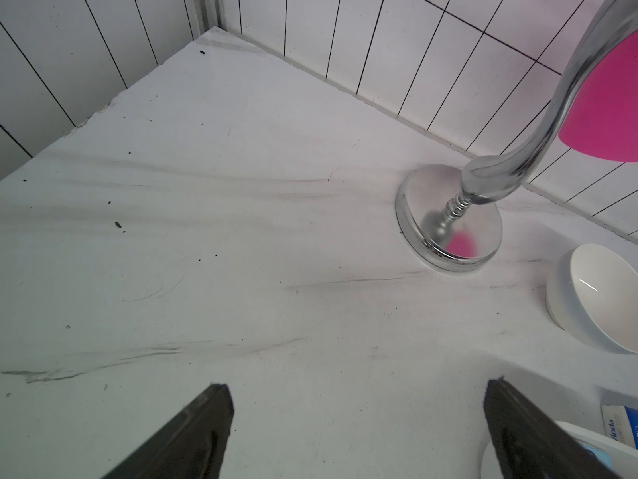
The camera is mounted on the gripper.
Q: How far off is point (x=404, y=359) from point (x=339, y=383), in centimetres? Leave out the unit.
A: 6.9
Q: distance point (x=440, y=400) and point (x=230, y=276)
In centimetres, please. Leave out the unit.
A: 23.3
Q: Depth reading at point (x=440, y=400), in centimetres? Leave out the unit.
A: 24.9
Q: So how far is point (x=535, y=257) from point (x=282, y=125), in centimetres? Leave out the unit.
A: 39.1
Q: What's the z-distance of point (x=339, y=383) from the camera, in centimetres? Leave out the unit.
A: 24.3
